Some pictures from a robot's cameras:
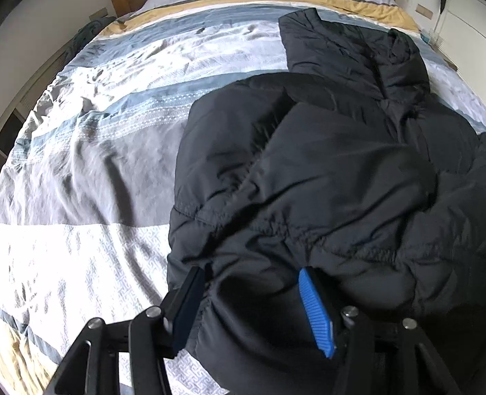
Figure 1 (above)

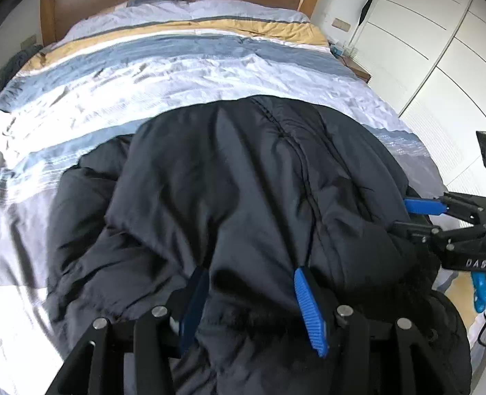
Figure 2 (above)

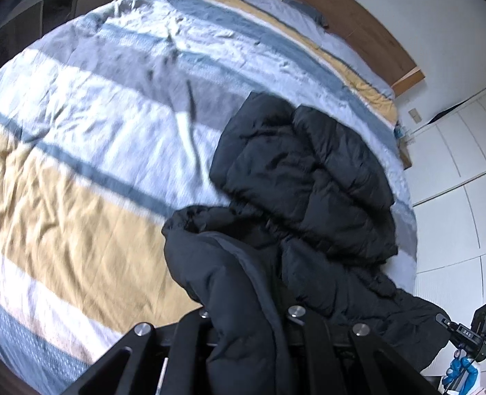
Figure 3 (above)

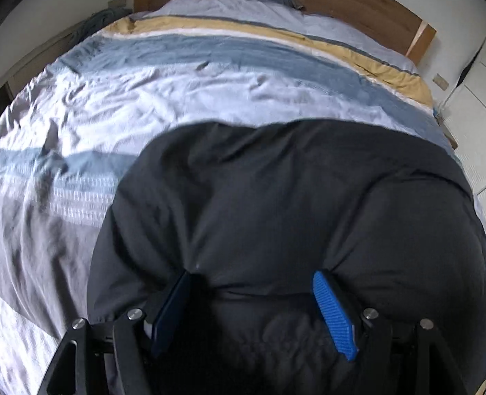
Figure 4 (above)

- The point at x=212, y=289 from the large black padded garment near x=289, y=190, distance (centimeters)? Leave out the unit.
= 8.3
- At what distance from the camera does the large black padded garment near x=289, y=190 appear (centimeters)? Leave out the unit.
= 14.2
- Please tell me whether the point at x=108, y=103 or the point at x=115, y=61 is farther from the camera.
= point at x=115, y=61
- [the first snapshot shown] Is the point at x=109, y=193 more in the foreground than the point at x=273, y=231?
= No
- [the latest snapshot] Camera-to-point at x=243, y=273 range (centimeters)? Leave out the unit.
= 11.7
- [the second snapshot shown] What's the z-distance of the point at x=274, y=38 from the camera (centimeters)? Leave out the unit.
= 83.5
